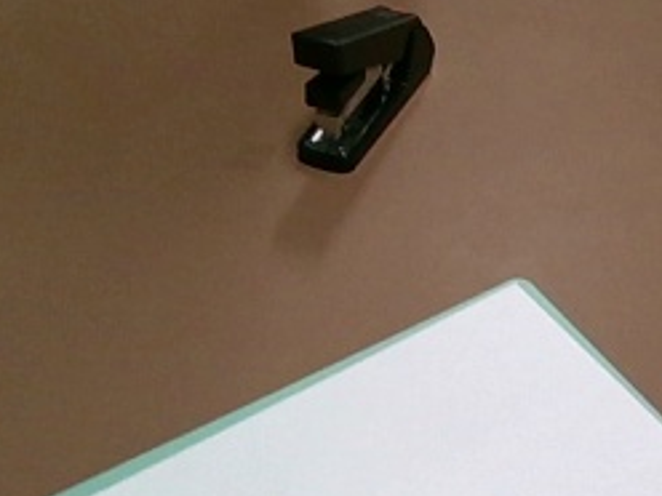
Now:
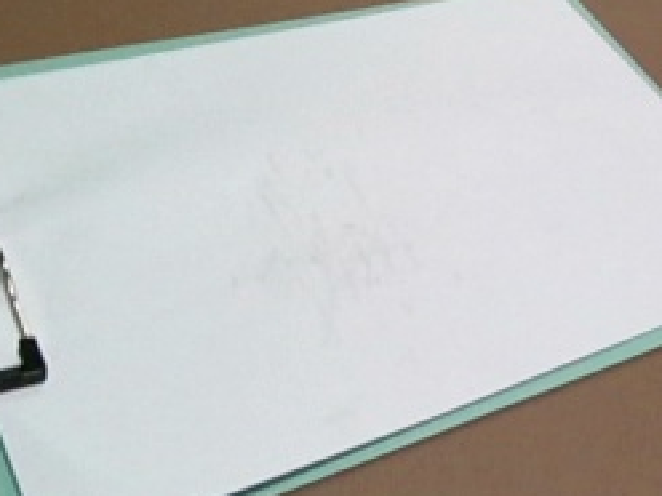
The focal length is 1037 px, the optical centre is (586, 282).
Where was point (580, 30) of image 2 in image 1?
[550, 330]
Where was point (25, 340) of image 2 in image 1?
out of view
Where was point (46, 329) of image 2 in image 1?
out of view
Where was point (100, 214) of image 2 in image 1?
out of view
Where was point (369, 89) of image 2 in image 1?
[374, 443]
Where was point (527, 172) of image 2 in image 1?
out of view
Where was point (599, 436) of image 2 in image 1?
out of view
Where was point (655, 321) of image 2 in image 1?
out of view
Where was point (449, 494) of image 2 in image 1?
out of view
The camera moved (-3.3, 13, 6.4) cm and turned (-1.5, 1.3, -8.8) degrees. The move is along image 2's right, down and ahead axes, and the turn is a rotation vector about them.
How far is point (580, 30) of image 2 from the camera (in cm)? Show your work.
Same point in image 1: (550, 330)
Lens distortion: small
Without the rotation = (550, 330) rotated by (1.5, -1.3, 8.8) degrees = (522, 295)
Shift in y = 295 - 30 = 265 px
Pixels from centre = 295 - 282 = 13 px
Depth = (focal length * move down - pixels from centre * move ahead) / shift = (1037 * 13 - 13 * 6.4) / 265 = (13481 - 83.2) / 265 = 13397.8 / 265 = 50.6 cm
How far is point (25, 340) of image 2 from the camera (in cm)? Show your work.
Same point in image 1: out of view, so can't triangulate
Depth ≈ 31.6 cm
